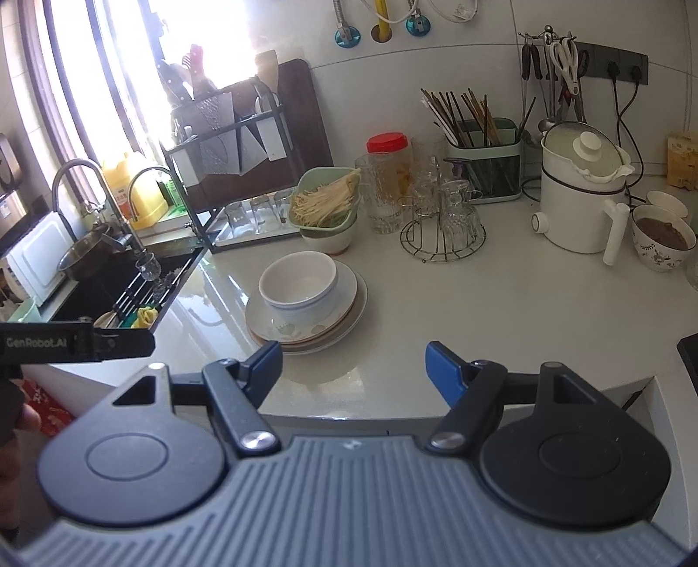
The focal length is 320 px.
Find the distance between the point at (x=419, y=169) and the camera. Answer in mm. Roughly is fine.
592 mm.
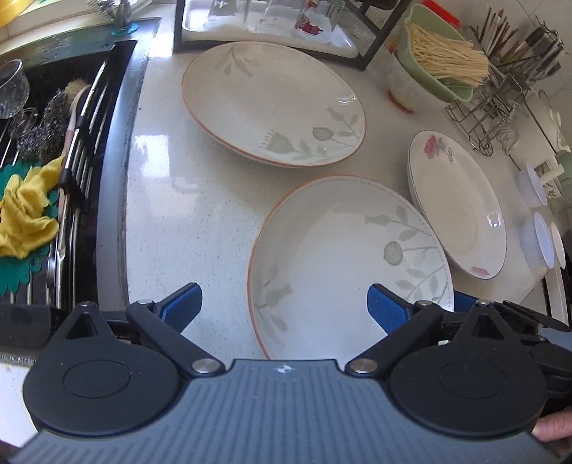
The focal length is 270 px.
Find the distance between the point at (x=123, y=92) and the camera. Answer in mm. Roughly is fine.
220 mm.
